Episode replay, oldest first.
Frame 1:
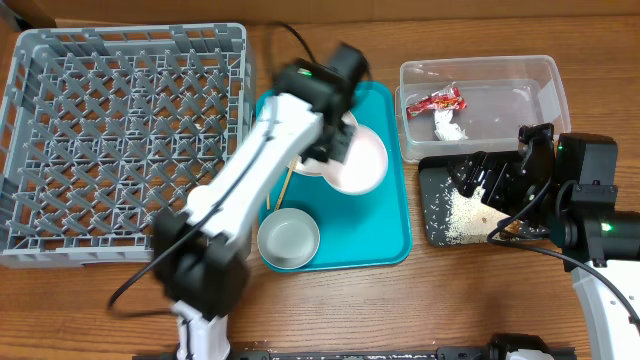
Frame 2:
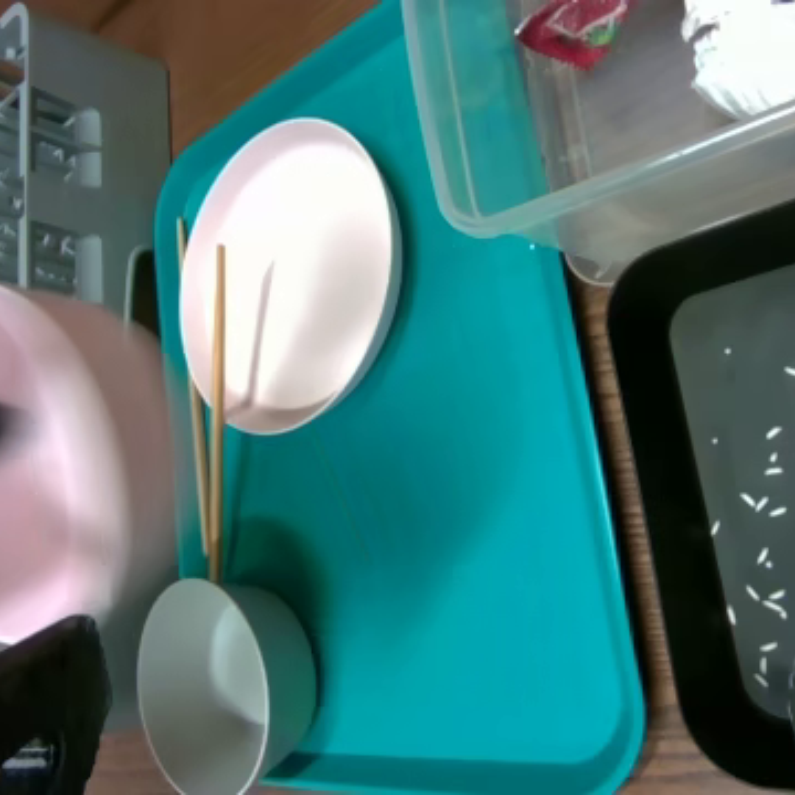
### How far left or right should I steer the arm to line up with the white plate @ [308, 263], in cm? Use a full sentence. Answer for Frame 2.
Centering the tool tip on the white plate @ [308, 263] calls for a sideways translation of 8.5 centimeters left.

